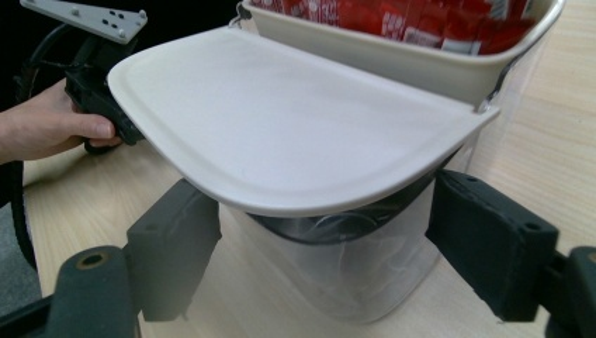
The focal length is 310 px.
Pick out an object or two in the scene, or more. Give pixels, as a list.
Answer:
- cream lid (281, 133)

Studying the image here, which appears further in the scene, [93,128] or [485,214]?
[93,128]

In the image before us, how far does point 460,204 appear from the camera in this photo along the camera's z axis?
0.269 ft

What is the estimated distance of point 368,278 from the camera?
0.130 metres

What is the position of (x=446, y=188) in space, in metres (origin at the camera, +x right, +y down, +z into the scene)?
(0.042, 0.005, 0.086)

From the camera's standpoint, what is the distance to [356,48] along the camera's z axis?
132mm

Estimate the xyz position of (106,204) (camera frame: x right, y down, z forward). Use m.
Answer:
(-0.188, 0.036, 0.298)

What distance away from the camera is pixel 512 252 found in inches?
2.66

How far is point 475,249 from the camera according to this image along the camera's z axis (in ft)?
0.257

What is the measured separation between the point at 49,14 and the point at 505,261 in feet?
1.073

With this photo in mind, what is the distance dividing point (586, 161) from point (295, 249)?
224 mm

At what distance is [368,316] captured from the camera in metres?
0.167

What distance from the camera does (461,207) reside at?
0.081 metres

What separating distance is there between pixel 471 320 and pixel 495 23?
151 millimetres

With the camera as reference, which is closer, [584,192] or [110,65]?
[584,192]

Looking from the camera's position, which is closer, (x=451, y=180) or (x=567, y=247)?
(x=451, y=180)

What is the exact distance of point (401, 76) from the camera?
0.123m

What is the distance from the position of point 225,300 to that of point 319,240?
135 millimetres
